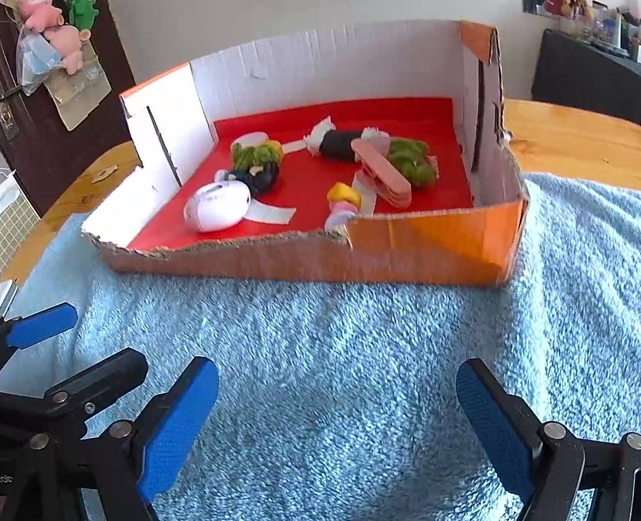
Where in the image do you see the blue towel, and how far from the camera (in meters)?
(391, 358), 0.136 meters

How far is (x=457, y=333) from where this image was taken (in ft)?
0.447

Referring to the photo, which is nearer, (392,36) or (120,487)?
(120,487)

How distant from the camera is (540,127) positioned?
0.901 feet

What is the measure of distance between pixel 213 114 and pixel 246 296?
0.803 feet

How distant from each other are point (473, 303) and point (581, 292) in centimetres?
6.5

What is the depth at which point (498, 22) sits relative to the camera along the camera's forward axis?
2.739ft

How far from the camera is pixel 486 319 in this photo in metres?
0.136

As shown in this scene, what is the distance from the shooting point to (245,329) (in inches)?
6.47

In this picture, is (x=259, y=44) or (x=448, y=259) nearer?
(x=448, y=259)

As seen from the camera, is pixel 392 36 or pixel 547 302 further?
pixel 392 36

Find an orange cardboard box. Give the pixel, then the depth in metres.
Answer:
(433, 248), 0.128 metres

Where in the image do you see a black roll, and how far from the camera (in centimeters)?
(341,143), 24.9 centimeters

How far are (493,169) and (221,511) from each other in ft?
0.717

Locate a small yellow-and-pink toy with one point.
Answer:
(343, 203)

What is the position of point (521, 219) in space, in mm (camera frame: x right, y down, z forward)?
(81, -17, 113)

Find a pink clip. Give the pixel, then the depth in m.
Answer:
(383, 174), 0.194 m

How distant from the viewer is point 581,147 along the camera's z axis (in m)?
0.239

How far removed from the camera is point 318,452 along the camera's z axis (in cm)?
11.3

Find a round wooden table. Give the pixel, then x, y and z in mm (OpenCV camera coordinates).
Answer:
[586,140], at (285, -136, 247)

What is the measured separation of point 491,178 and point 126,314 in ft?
0.811

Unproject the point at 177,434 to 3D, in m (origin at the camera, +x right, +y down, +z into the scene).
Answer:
(-0.041, 0.049, 0.076)

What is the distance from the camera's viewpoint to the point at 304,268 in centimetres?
16.3
